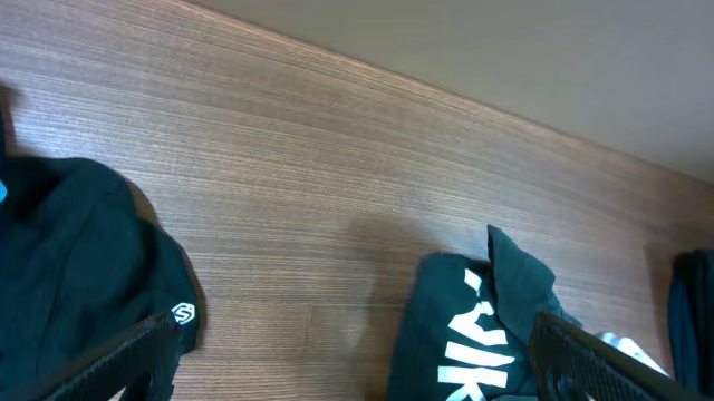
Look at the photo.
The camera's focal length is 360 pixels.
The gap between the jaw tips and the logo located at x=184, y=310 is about 9.7 in.
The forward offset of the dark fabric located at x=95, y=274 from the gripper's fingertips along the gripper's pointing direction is 5.4 in.
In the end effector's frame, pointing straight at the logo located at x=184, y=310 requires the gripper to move down.
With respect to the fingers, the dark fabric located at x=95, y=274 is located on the left.
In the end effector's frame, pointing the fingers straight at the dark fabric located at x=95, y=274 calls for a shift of 7.4 in to the left and 3.5 in down.
